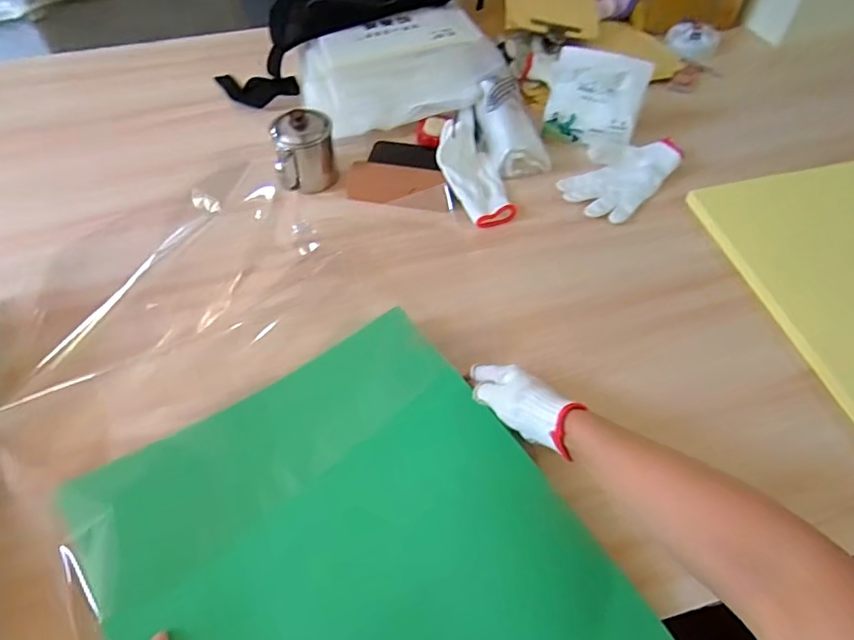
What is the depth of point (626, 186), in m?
0.887
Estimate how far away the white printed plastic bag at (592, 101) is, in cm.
93.1
